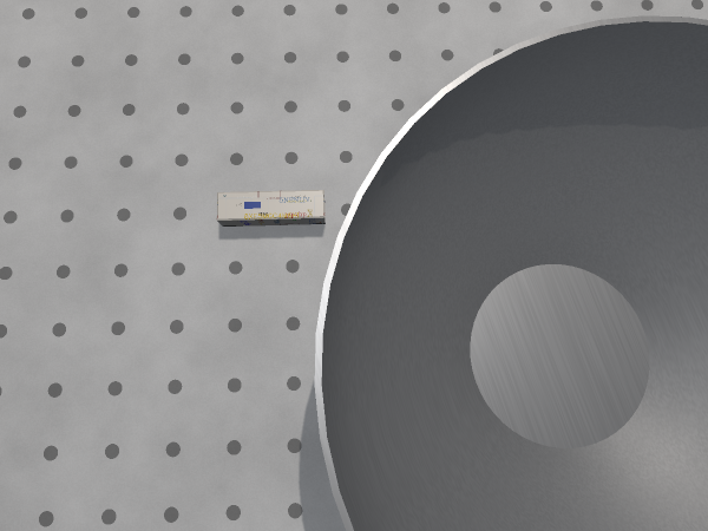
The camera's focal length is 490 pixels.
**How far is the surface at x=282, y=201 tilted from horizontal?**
0°

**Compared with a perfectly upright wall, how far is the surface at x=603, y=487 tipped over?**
51°

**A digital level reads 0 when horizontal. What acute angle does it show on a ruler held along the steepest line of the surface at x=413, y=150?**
70°

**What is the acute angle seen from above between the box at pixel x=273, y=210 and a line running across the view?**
2°

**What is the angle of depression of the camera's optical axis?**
82°

